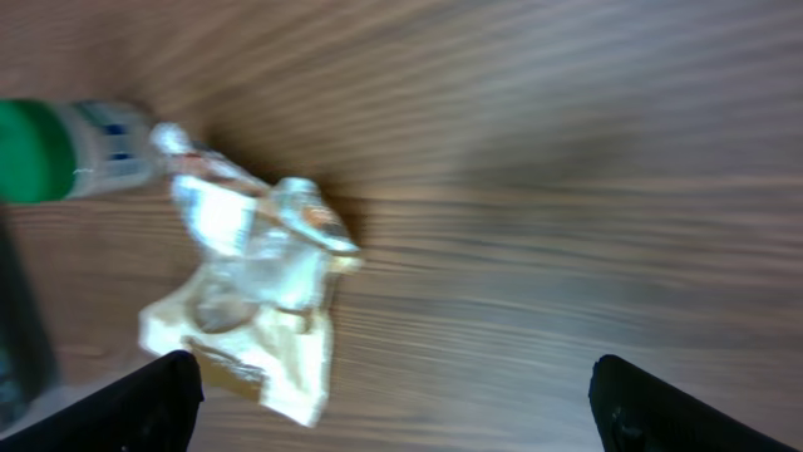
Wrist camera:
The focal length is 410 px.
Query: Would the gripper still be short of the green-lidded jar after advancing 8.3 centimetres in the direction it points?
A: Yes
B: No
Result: A
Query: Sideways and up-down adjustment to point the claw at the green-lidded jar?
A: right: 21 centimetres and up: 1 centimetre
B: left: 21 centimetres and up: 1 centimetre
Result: B
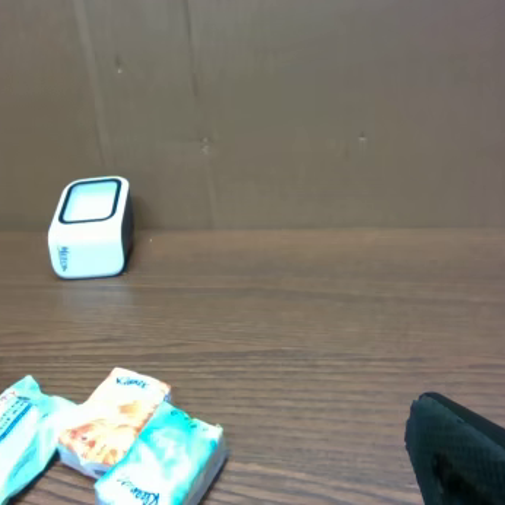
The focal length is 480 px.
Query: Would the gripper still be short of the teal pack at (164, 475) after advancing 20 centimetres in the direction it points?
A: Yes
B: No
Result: B
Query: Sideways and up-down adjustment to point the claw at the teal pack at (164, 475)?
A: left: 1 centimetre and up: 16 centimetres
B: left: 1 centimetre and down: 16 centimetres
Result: B
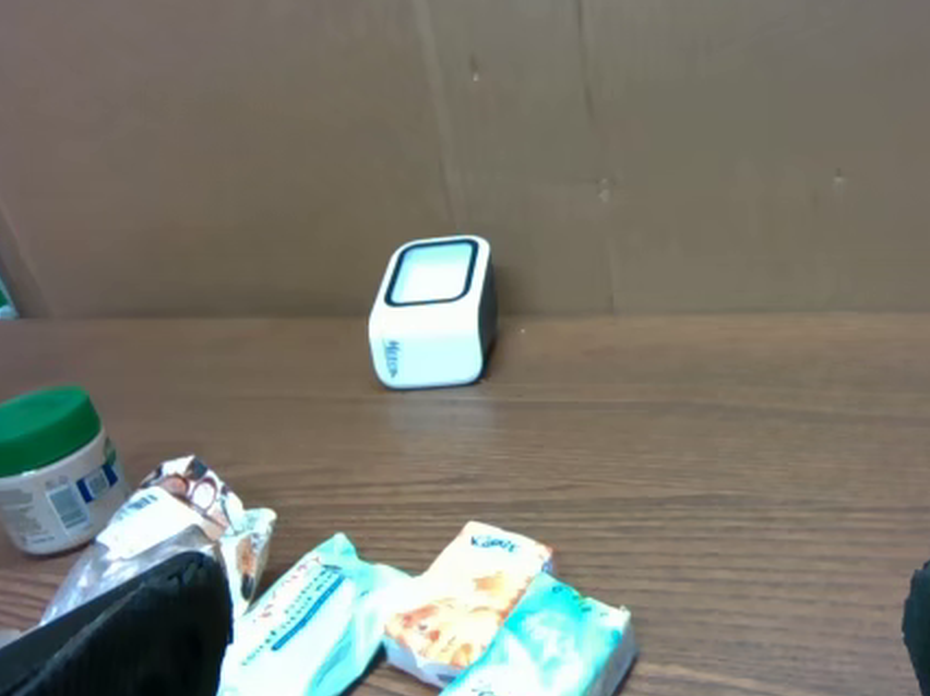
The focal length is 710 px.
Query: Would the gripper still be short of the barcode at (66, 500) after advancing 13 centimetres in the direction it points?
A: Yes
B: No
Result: A
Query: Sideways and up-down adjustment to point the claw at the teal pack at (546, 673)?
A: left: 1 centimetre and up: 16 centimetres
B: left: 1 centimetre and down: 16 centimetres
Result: B
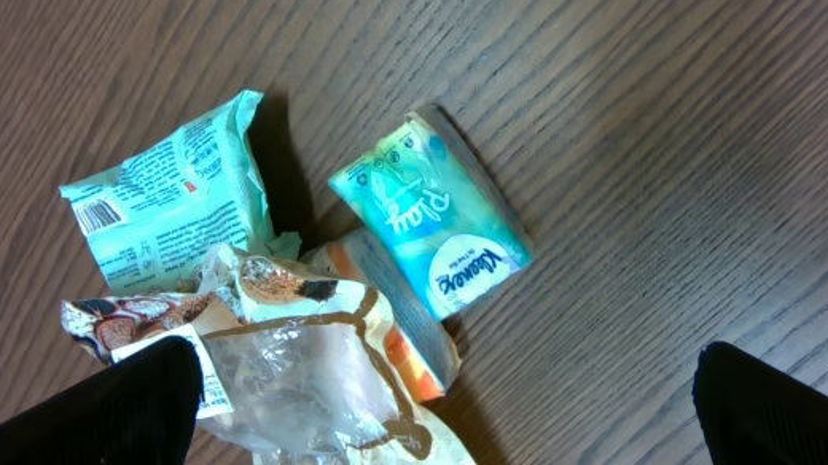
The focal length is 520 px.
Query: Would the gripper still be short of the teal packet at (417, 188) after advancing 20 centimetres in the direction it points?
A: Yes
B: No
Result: B
